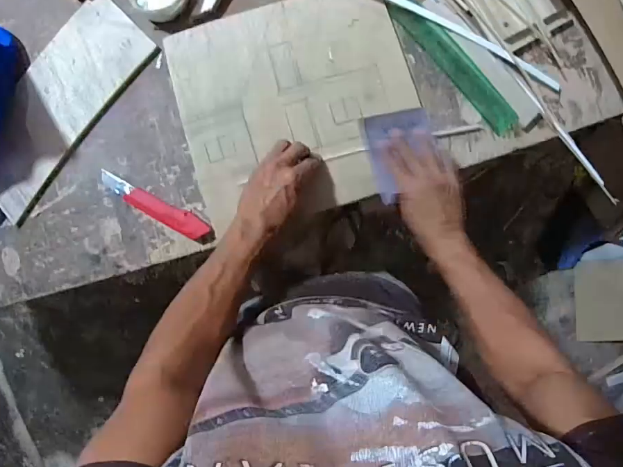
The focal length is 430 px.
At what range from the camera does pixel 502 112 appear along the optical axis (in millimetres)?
589

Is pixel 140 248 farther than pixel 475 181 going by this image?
No

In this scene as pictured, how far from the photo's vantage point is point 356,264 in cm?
128.9

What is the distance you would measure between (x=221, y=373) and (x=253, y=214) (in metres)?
0.223

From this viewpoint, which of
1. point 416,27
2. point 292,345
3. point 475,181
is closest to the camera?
point 292,345

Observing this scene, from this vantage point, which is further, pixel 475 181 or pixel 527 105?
pixel 475 181

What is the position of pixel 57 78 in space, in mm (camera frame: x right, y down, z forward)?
(-401, -225, 546)

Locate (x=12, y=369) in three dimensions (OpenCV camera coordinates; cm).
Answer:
(-131.9, 64.3, 148.4)

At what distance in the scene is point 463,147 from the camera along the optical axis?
60.2cm

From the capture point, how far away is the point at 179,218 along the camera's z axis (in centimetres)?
57.2

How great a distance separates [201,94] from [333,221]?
2.918 ft

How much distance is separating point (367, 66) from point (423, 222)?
237 mm

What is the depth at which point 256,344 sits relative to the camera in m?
0.400

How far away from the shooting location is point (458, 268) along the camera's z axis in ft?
1.640

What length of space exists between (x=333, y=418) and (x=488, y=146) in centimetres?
48.6

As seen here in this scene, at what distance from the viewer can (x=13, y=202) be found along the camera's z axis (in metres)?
0.562

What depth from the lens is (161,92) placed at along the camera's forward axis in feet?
1.861

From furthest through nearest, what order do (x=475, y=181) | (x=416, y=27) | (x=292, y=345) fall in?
(x=475, y=181), (x=416, y=27), (x=292, y=345)

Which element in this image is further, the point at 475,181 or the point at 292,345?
the point at 475,181

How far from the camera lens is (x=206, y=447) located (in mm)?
232

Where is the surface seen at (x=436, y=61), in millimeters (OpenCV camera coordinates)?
(186, -254, 581)

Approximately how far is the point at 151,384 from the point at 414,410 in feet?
0.687

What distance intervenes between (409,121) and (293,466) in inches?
19.47
